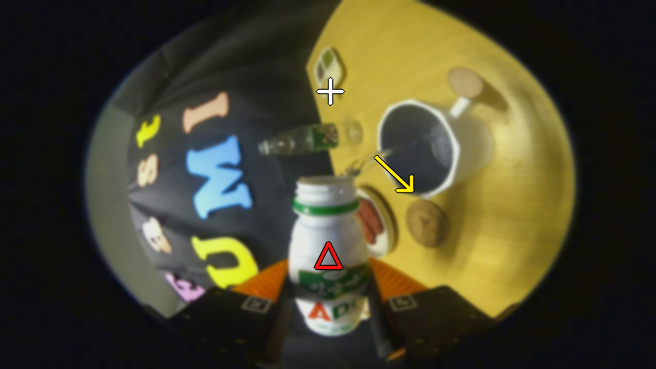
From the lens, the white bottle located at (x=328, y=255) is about 9.2 centimetres away.
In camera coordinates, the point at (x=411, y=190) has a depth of 11.5 centimetres.
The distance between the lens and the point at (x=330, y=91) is 39.6 centimetres.
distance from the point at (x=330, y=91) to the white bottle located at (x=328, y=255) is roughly 47.5 centimetres
